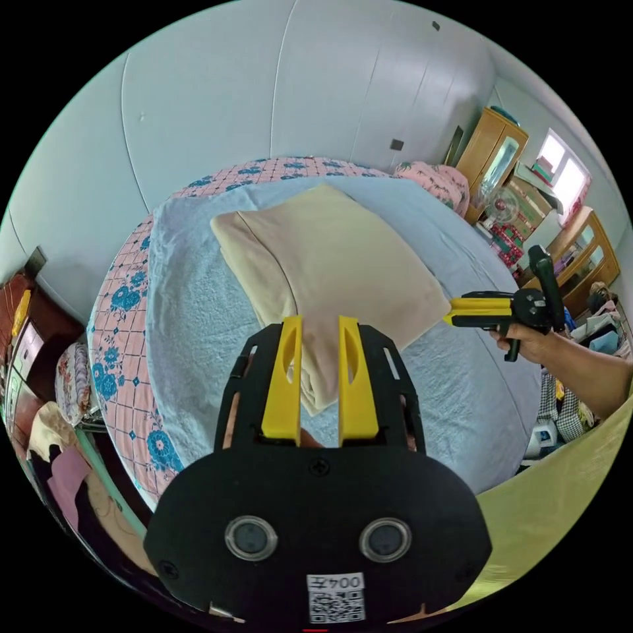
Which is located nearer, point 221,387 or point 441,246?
point 221,387

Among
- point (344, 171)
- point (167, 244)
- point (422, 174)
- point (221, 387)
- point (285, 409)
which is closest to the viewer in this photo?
point (285, 409)

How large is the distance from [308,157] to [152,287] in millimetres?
947

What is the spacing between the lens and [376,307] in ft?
0.921

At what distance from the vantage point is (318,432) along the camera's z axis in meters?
0.230

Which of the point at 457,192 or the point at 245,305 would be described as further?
the point at 457,192

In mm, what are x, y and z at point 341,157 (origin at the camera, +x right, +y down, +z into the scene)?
(149, -1056, 917)

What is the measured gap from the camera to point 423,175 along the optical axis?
109.0cm

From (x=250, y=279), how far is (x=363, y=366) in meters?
0.221

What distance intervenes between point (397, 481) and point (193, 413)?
10.15 inches

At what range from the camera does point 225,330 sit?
27.4cm

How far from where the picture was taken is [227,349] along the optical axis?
26.1cm

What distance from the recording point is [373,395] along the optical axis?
0.240ft

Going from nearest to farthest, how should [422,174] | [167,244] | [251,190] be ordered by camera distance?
[167,244]
[251,190]
[422,174]

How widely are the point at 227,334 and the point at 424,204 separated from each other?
2.984 feet

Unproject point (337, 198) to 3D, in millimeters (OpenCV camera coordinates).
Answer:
(45, -298, 393)

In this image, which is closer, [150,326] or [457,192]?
[150,326]

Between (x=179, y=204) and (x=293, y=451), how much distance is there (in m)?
0.633

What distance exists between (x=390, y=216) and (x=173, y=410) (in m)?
0.711

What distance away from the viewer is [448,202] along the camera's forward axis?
110.5 cm

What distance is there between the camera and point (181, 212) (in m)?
0.376

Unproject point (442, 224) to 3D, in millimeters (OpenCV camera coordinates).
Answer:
(507, -397, 601)

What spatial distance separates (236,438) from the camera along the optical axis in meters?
0.057
